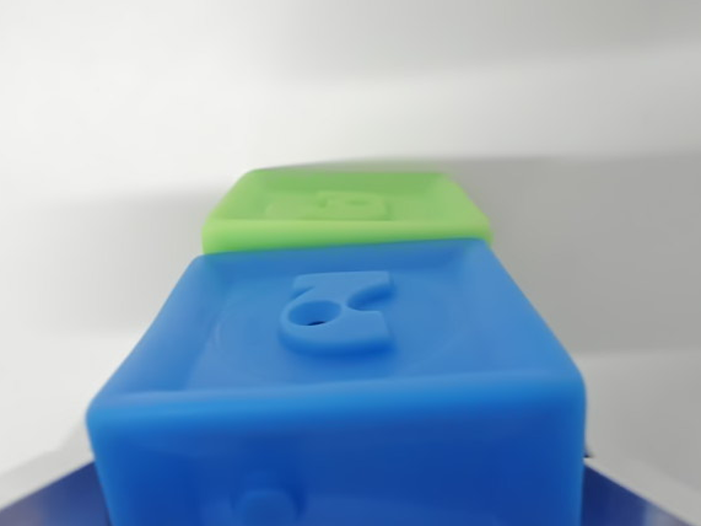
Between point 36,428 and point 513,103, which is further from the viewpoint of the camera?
point 36,428

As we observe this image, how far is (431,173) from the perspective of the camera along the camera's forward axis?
0.161 m

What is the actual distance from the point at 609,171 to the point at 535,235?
0.025 meters

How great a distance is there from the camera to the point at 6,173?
0.536ft

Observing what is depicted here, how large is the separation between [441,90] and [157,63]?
71 mm

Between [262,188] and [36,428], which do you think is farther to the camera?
[36,428]

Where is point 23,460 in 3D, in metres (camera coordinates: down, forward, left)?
(0.059, 0.190, 0.098)

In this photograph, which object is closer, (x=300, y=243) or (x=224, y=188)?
(x=300, y=243)

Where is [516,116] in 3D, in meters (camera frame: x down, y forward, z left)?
(-0.037, 0.157, -0.042)

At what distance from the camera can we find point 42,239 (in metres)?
0.169

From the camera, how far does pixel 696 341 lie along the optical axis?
0.576ft

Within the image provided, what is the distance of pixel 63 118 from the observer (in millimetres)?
159

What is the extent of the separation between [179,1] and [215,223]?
0.068 metres

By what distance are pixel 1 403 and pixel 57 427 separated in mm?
17

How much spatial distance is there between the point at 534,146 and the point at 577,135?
0.011 meters

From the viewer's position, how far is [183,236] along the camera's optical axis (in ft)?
0.551

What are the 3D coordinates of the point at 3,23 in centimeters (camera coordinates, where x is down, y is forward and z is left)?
(-5.8, 15.2, 8.5)

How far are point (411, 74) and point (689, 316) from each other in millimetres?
102

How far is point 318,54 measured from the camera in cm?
15.3

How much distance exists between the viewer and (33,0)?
0.494 feet

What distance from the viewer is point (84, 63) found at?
15.5 cm

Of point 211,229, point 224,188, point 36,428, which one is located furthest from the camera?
point 36,428

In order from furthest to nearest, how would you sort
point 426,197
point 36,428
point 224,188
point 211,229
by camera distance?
1. point 36,428
2. point 224,188
3. point 426,197
4. point 211,229
